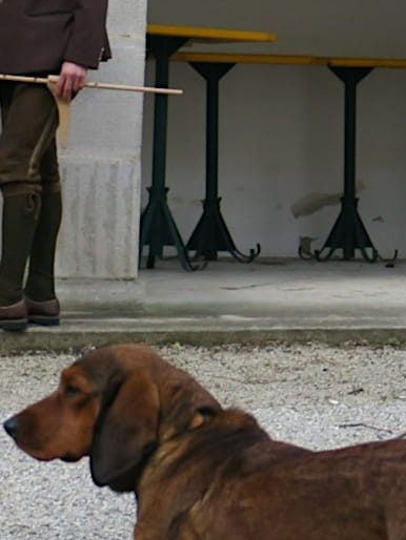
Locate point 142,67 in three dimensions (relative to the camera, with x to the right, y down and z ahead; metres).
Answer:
(-0.26, -0.87, 15.06)

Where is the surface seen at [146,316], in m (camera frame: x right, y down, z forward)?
(-0.24, 0.20, 15.03)

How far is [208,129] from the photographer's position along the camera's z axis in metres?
19.8

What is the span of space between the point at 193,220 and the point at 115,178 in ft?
18.9

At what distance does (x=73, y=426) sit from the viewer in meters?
6.04

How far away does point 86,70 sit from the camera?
13.8 metres

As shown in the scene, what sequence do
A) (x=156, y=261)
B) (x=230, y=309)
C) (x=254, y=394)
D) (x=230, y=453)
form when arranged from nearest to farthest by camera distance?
1. (x=230, y=453)
2. (x=254, y=394)
3. (x=230, y=309)
4. (x=156, y=261)

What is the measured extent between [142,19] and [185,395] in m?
9.01

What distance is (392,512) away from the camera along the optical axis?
5.52m

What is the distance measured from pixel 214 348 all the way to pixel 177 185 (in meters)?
6.33

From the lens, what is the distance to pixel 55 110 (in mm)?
13825

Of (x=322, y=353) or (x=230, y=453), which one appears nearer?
(x=230, y=453)

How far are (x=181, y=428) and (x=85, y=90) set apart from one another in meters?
8.81

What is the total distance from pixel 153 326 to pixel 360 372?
1.27 m

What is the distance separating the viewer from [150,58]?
750 inches

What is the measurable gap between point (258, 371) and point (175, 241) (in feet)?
18.2

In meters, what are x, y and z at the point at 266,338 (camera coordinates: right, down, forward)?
(0.27, 0.29, 14.70)

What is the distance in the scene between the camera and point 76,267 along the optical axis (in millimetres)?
15100

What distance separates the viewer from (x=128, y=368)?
19.8 feet

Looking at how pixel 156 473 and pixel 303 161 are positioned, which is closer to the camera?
pixel 156 473

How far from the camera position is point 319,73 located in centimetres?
2137

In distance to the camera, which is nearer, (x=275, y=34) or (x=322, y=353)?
(x=322, y=353)

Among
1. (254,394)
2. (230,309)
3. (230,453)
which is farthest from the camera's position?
(230,309)
